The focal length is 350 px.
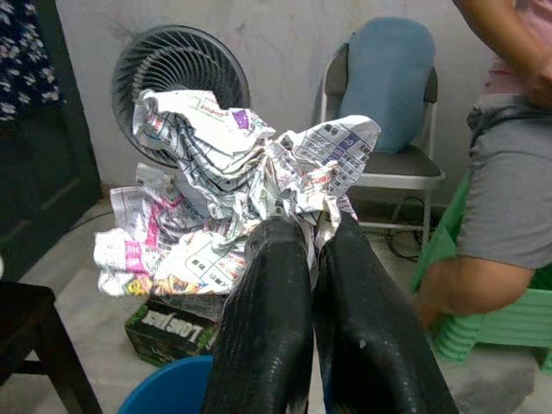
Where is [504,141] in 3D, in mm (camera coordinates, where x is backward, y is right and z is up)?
(-670, 443, 123)

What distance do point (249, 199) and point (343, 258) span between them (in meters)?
0.053

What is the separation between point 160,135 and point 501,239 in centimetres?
65.3

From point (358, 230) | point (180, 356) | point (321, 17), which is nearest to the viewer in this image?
point (358, 230)

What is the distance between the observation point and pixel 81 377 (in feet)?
2.212

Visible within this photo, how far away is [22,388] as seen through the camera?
824 mm

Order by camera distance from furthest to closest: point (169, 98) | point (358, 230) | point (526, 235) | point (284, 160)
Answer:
point (526, 235), point (169, 98), point (284, 160), point (358, 230)

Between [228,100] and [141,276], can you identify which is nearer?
[141,276]

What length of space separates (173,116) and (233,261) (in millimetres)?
59

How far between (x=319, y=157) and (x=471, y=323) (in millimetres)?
910

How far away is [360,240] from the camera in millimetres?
73

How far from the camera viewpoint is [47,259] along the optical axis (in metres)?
1.165

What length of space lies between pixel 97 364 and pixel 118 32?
108.2 cm

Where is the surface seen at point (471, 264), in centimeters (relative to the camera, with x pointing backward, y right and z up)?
(-62.8, 35.5, -10.9)

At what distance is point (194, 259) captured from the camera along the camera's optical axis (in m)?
0.114

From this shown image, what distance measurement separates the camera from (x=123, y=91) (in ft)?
2.073

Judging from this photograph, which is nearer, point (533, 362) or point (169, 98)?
point (169, 98)

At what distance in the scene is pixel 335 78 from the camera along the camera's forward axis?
119.7 cm

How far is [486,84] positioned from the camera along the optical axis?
813 mm

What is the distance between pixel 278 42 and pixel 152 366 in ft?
3.584

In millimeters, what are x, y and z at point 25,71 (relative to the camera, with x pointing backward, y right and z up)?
(-1003, -724, 386)

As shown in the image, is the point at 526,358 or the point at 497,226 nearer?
the point at 497,226

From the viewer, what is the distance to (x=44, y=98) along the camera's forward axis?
3.481 feet
